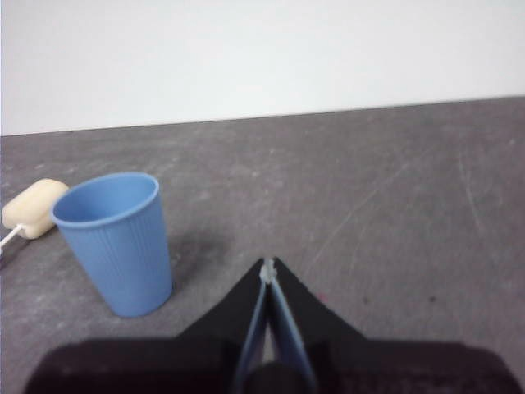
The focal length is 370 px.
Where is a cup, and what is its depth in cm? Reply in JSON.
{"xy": [115, 241], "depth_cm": 25.9}
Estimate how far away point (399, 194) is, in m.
0.437
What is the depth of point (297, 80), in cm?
72.9
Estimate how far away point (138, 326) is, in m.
0.308
